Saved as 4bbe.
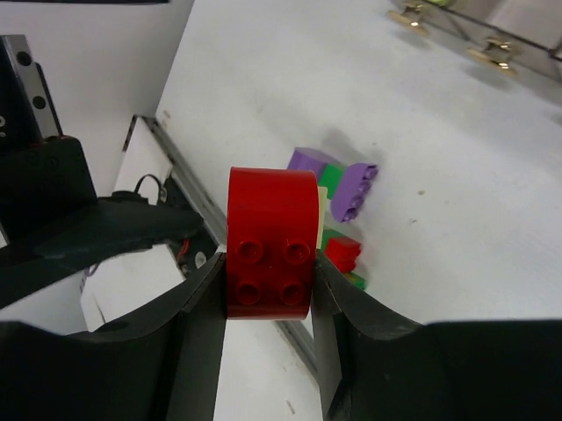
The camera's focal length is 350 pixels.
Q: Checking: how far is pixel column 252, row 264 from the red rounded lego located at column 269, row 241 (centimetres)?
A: 1.1 cm
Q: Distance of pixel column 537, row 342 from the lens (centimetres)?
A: 3.3 cm
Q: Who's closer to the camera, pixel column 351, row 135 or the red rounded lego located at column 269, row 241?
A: the red rounded lego located at column 269, row 241
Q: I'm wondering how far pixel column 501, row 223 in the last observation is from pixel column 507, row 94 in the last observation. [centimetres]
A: 10.1 cm
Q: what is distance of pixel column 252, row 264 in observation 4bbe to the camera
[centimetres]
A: 12.3 cm
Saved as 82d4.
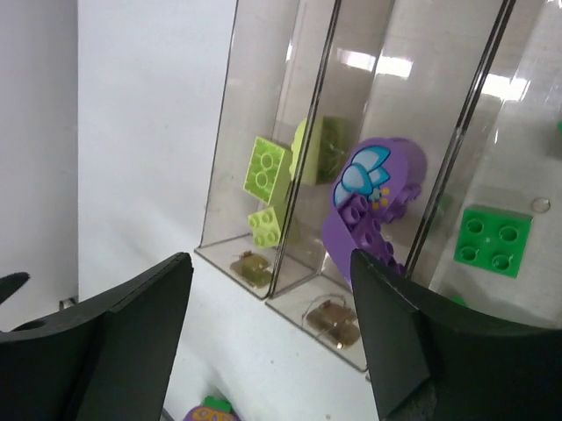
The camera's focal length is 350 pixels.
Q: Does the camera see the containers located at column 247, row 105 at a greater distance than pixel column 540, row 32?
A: yes
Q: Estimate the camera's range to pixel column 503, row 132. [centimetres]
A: 19.0 cm
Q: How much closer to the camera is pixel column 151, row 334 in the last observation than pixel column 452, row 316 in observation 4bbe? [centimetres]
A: 19.1 cm
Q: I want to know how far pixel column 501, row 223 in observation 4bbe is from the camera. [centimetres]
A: 27.1 cm
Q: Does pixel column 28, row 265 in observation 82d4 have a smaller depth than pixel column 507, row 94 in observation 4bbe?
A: no
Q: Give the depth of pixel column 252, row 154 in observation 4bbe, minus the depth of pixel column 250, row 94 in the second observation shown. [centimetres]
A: 21.9 cm
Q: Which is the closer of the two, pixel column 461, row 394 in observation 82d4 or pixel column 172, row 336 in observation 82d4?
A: pixel column 461, row 394 in observation 82d4
